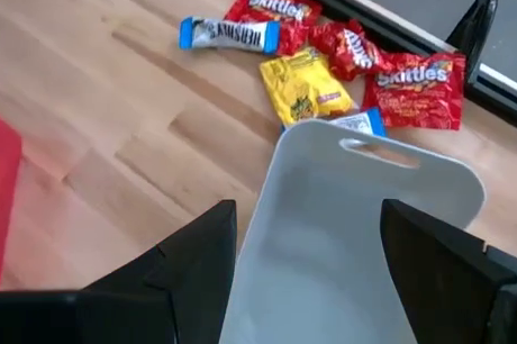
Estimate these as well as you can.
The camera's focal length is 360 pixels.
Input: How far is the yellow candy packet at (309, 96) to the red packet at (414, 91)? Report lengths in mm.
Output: Approximately 92 mm.
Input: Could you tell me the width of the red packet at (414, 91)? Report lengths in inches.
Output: That'd be about 3.2 in.
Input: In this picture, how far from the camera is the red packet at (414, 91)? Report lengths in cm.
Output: About 31.9 cm.
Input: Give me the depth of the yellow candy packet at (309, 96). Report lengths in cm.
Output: I'd estimate 32.1 cm.
